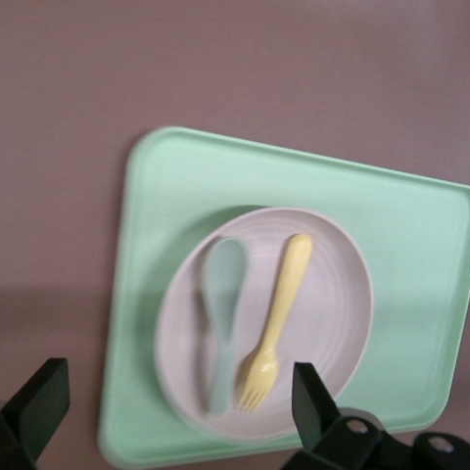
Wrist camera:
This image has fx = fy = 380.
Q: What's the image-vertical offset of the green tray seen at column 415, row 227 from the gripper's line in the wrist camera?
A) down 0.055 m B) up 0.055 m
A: B
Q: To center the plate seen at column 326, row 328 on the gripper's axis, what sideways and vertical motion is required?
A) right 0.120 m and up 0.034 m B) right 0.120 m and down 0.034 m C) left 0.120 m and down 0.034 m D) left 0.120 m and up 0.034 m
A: B
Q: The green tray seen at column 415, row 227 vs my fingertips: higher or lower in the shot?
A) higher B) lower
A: A
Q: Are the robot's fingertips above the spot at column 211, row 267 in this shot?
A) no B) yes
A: A
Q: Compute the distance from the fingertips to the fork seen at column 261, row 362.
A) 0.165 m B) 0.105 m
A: A
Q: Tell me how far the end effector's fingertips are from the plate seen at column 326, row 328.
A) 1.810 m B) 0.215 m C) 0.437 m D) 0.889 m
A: B
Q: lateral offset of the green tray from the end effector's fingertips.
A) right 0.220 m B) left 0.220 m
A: A
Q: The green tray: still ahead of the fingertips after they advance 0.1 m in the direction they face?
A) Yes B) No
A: A
